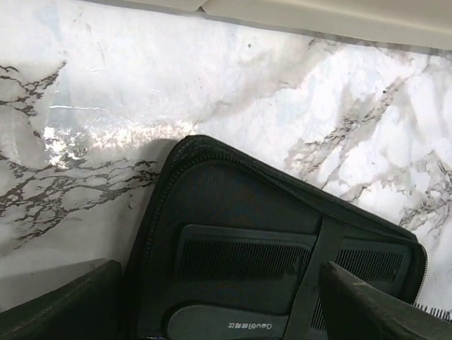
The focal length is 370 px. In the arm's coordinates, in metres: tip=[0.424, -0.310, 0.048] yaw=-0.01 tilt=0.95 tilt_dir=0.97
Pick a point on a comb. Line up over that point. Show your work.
Comb: at (243, 264)
Where the gripper would land: (196, 262)
Offset right in the picture ≈ 0.026 m
Offset up in the picture ≈ -0.005 m
Picture right, in the arm's axes = (cos(yaw), sin(yaw)) = (cos(-0.01), sin(-0.01)) = (1.000, -0.010)
Picture up, in the arm's axes = (-sin(yaw), cos(yaw)) = (0.010, 1.000)
Move = offset right × picture right + offset up × picture up = 0.026 × (1.000, -0.010) + (-0.005) × (0.010, 1.000) = (0.026, -0.005) m
Target = tip + move = (0.424, -0.310) + (0.026, -0.005) = (0.450, -0.315) m
Distance to move = √(0.026² + (-0.005)²) = 0.026 m
Lined up already (within 0.02 m)? 0.026 ≥ 0.02, so no
